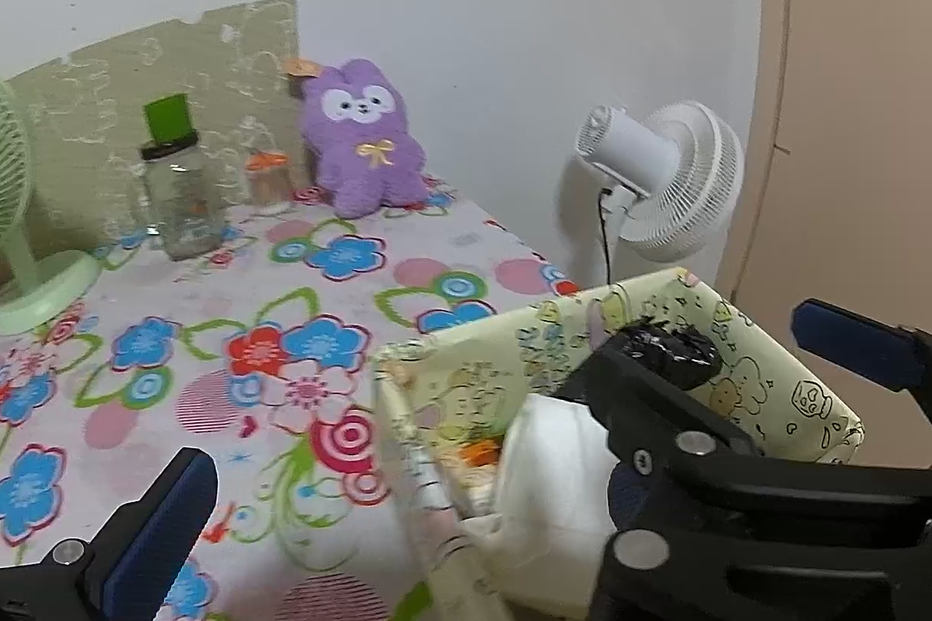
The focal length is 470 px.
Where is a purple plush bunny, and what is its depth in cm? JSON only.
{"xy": [355, 126], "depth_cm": 53.2}
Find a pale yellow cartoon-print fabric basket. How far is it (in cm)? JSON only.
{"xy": [449, 389], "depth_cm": 22.4}
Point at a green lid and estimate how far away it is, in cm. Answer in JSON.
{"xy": [167, 115], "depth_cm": 42.5}
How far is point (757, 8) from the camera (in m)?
0.72
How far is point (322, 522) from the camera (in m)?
0.24
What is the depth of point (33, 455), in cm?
27.6
